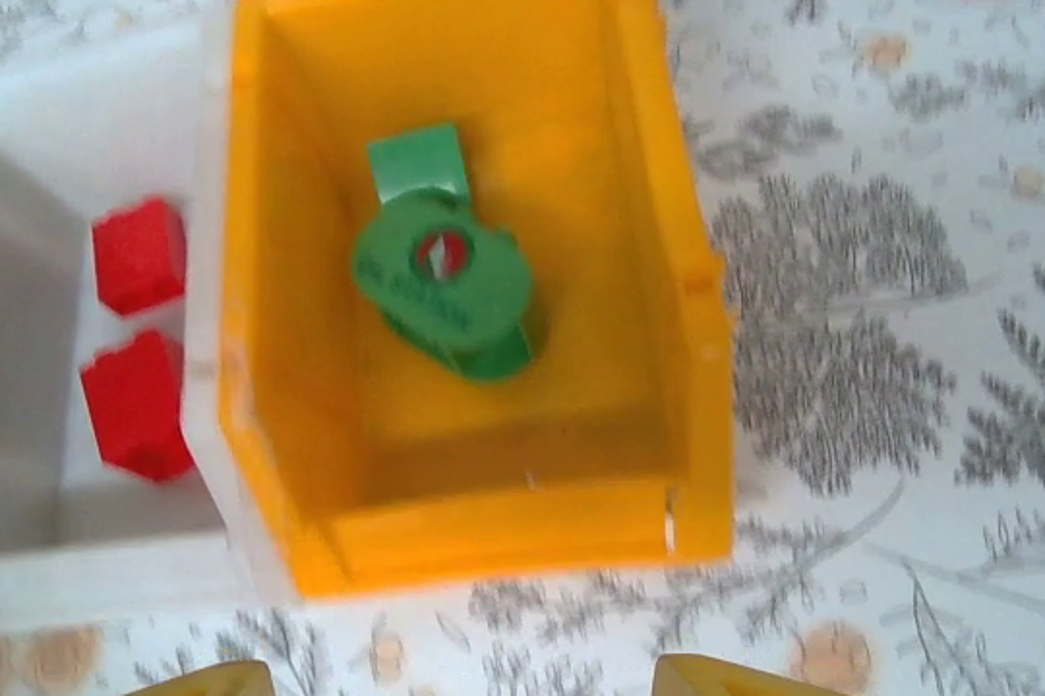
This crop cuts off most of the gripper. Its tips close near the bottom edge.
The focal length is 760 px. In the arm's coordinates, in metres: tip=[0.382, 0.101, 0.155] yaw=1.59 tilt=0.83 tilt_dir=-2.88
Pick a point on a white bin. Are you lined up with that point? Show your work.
White bin: pixel (4, 155)
Where the gripper would land if lowered vertically: (580, 690)
Offset right in the image ≈ -0.188 m
Offset up in the image ≈ 0.185 m
Image right, in the arm's axes = (cos(yaw), sin(yaw)) = (cos(1.59), sin(1.59)) = (-0.019, 1.000)
Image up, in the arm's axes = (-sin(yaw), cos(yaw)) = (-1.000, -0.019)
Move = offset right · image right + offset up · image up = -0.188 · (-0.019, 1.000) + 0.185 · (-1.000, -0.019) = (-0.181, -0.192) m
Target = tip + move = (0.382, 0.101) + (-0.181, -0.192) = (0.201, -0.091) m
Distance to move = √((-0.181)² + (-0.192)²) = 0.264 m
Lined up (within 0.02 m)? 0.264 ≥ 0.02, so no
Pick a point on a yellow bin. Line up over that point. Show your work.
Yellow bin: pixel (682, 290)
Where the gripper would land if lowered vertically: (580, 690)
Offset right in the image ≈ 0.037 m
Offset up in the image ≈ 0.083 m
Image right, in the arm's axes = (cos(yaw), sin(yaw)) = (cos(1.59), sin(1.59)) = (-0.019, 1.000)
Image up, in the arm's axes = (-sin(yaw), cos(yaw)) = (-1.000, -0.019)
Move = offset right · image right + offset up · image up = 0.037 · (-0.019, 1.000) + 0.083 · (-1.000, -0.019) = (-0.084, 0.035) m
Target = tip + move = (0.382, 0.101) + (-0.084, 0.035) = (0.298, 0.136) m
Distance to move = √((-0.084)² + 0.035²) = 0.091 m
Already lined up (within 0.02 m)? 0.091 ≥ 0.02, so no
